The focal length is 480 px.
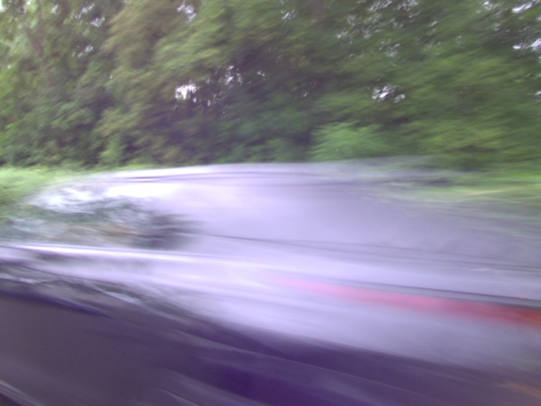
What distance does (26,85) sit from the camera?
72.6ft

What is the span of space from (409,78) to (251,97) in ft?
20.4

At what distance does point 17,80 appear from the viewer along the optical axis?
2300cm

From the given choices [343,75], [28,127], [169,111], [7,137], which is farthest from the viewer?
[28,127]

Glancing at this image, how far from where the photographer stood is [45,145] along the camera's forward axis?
67.2 feet

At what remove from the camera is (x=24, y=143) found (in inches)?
806

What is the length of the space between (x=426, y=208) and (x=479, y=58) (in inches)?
493

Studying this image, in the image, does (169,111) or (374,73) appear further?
(169,111)

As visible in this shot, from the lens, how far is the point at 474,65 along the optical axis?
12.8m

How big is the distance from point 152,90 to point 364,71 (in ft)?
21.8

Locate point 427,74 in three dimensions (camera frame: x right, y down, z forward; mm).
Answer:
(4703, -3821, 15320)

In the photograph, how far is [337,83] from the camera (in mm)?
15014

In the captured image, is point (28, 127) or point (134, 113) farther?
point (28, 127)

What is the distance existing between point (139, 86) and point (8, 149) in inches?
333

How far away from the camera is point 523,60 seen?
606 inches

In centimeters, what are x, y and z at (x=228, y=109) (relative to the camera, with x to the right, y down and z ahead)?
(-158, -337, 1763)

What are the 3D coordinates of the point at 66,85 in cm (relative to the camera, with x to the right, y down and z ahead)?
(-933, -523, 2070)

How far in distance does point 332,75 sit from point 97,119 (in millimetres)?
10768

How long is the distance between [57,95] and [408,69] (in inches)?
588

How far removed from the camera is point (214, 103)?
819 inches

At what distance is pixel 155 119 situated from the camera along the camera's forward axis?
1660 centimetres

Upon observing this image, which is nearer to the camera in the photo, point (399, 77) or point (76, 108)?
point (399, 77)

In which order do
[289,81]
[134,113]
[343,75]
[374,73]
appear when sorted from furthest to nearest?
[134,113]
[343,75]
[289,81]
[374,73]
